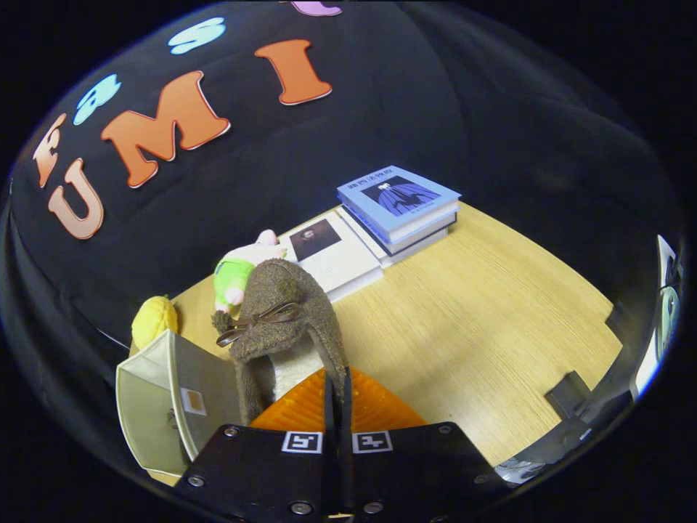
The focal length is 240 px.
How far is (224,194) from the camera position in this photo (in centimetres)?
61.0

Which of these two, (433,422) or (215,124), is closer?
(433,422)

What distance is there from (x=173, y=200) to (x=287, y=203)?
0.364 metres

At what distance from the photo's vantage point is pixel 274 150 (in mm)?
592

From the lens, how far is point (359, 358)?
308 millimetres

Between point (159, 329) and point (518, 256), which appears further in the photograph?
point (159, 329)

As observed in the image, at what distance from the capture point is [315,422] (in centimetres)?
7.7

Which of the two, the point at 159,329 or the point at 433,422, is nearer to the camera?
the point at 433,422

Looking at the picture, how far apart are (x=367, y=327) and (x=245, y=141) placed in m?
0.625

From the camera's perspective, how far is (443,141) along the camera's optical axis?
704 millimetres

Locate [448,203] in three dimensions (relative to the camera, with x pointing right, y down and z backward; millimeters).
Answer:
(169, -115, -369)

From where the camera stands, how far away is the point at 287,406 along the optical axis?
88 millimetres

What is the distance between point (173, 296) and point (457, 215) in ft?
3.166

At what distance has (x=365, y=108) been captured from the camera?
595mm

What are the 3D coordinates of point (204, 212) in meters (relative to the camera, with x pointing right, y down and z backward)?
(-0.432, -0.175, -0.612)

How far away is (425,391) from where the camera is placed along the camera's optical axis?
9.47 inches

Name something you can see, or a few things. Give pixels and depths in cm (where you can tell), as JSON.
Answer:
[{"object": "tabletop", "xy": [485, 305], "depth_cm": 30.6}, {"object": "dark bow", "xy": [263, 319]}]

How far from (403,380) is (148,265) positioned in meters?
0.854
